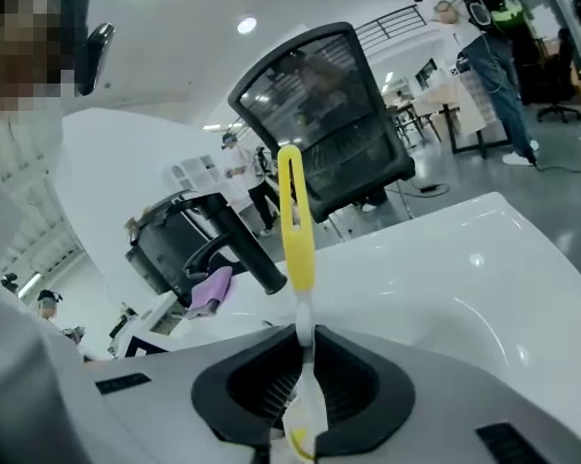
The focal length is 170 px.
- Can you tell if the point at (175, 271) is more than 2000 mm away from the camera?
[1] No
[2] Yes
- [1] No
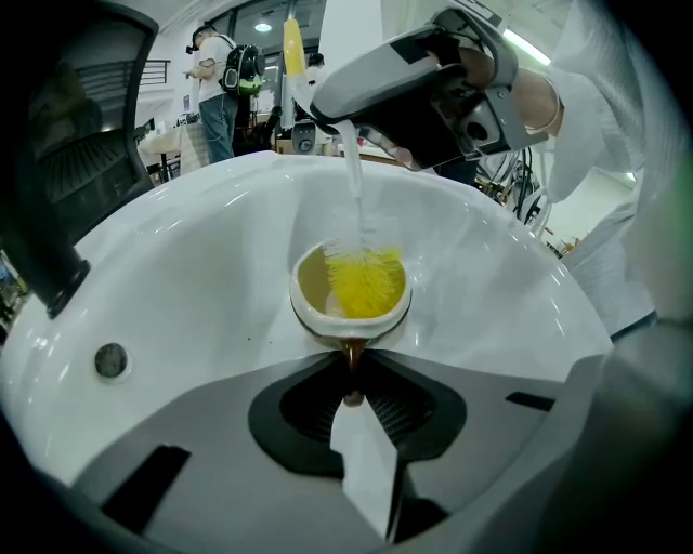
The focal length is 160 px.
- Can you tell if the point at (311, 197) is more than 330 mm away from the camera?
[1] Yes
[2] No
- [2] No
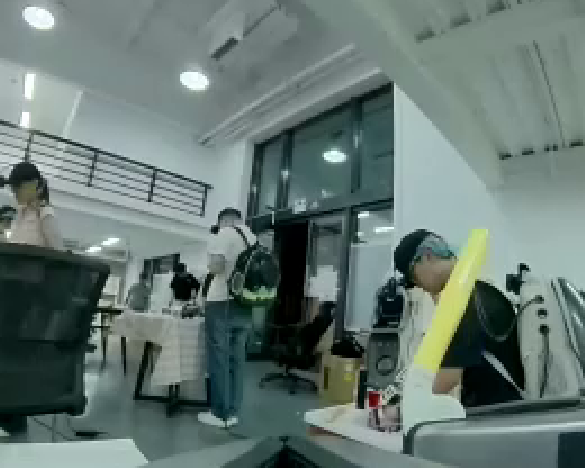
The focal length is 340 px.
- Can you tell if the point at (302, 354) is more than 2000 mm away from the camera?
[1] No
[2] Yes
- [2] Yes
